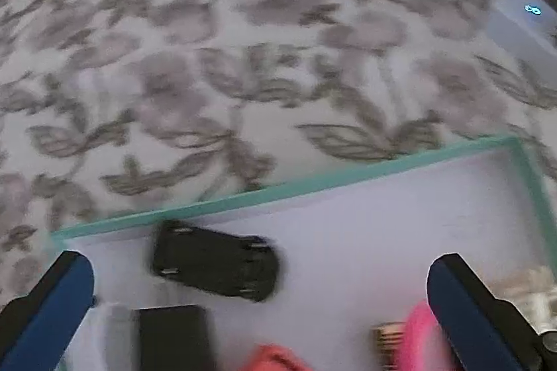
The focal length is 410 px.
**Question:** For the blue light located at 534,10, the stationary target, which direction must the black box located at 177,352 be moved horizontally in the image?
**Answer:** right

**Question:** What horizontal direction, left or right, takes the blue light located at 534,10 to the black toy car located at 214,259 in this picture?
**Answer:** left

**Question:** With the black box located at 177,352 as the goal, is the required motion of the teal-rimmed tray located at 538,193 to the left or to the right in the image?
**Answer:** left

**Question:** In the image, should the blue light located at 534,10 move up or down to reach the black box located at 177,352?
**Answer:** down

